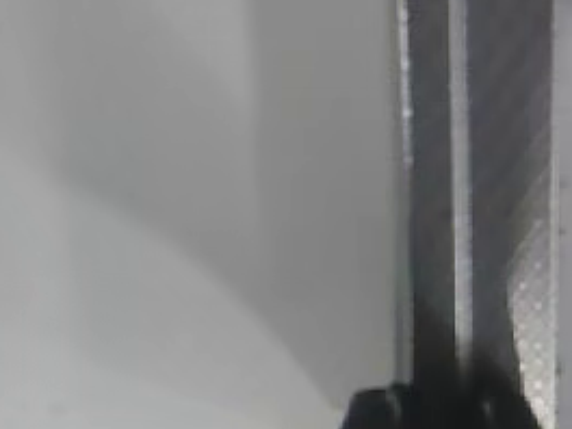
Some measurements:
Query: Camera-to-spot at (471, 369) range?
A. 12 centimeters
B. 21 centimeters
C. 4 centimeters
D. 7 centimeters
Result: A. 12 centimeters
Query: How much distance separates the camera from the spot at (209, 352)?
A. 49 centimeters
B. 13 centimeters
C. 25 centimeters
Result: B. 13 centimeters
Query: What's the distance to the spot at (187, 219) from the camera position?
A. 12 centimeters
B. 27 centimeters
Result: A. 12 centimeters
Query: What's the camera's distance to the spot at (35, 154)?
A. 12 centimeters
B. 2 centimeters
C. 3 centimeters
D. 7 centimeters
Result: A. 12 centimeters
